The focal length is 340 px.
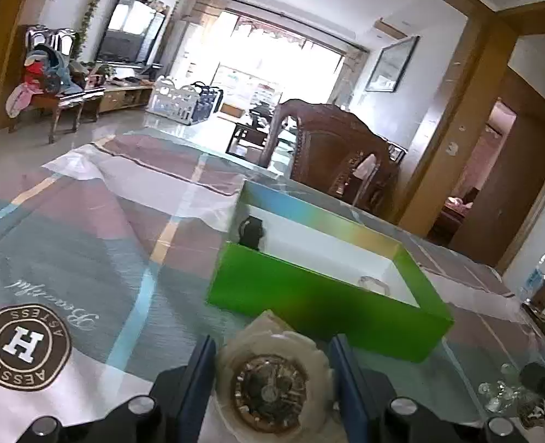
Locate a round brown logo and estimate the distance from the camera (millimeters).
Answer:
(22, 341), 186 millimeters

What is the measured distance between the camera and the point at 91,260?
30.0cm

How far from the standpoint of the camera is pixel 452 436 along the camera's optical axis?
2.23 inches

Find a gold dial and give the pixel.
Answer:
[271,389]

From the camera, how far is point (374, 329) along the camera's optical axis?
13.13 inches

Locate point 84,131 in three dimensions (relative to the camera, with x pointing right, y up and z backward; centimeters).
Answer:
(-190.0, 96.6, -297.0)

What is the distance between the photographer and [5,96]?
215.8cm

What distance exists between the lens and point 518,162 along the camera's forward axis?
2.724m

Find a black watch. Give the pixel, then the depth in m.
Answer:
[250,233], 0.421 m

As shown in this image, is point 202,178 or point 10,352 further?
point 202,178

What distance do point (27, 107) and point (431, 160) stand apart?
11.090 feet

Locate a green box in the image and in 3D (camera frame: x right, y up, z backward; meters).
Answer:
(325, 293), at (0.051, -0.068, -0.313)

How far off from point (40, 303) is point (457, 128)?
2570mm

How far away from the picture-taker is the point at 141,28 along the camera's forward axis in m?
4.180

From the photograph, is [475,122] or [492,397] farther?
[475,122]

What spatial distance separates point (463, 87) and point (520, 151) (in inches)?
54.10

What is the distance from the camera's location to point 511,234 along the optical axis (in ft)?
8.550

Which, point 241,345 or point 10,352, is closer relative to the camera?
point 241,345

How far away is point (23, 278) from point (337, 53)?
241.14 inches

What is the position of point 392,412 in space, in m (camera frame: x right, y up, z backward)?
(0.028, -0.043, -0.065)

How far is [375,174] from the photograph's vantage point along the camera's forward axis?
3.846 ft
